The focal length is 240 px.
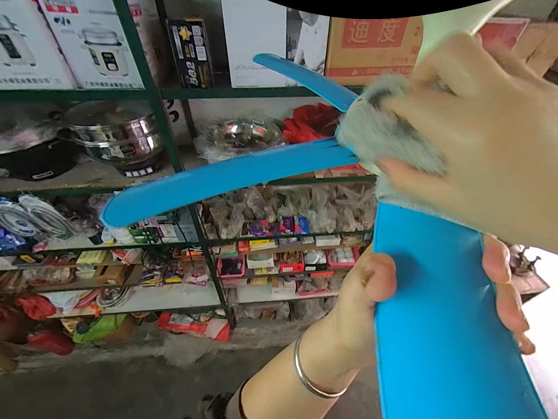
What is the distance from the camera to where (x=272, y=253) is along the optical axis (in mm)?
1592

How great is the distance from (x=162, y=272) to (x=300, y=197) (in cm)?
103.2

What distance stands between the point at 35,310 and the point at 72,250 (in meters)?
0.872

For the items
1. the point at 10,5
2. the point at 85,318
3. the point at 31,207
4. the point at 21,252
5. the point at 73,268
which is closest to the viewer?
the point at 10,5

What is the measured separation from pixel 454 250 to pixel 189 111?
4.557 ft

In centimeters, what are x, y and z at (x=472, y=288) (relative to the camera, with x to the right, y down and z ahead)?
(11.6, 4.7, 14.2)

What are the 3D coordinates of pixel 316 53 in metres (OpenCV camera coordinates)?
(0.129, -0.541, 0.816)

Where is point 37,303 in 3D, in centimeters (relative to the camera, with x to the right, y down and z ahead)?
(-191.5, 74.0, 186.5)

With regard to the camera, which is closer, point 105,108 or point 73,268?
point 105,108

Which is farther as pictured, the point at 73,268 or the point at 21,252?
the point at 73,268

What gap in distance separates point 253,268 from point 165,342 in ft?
4.494

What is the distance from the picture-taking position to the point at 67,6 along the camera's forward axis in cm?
75.3

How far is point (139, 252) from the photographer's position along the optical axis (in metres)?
1.587

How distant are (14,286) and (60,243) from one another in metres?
0.654

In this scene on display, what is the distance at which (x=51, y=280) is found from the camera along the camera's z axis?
173.6cm

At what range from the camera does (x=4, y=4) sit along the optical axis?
2.429 ft

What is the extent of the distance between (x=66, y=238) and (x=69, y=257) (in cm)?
22.6

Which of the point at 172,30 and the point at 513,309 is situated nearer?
the point at 513,309

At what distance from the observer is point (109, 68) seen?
845 millimetres

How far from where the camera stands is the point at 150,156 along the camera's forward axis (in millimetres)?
1092

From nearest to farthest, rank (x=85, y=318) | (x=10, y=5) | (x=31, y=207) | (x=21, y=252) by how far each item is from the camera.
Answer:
(x=10, y=5), (x=31, y=207), (x=21, y=252), (x=85, y=318)

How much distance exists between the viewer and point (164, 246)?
1.426 m

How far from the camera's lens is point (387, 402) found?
124 mm
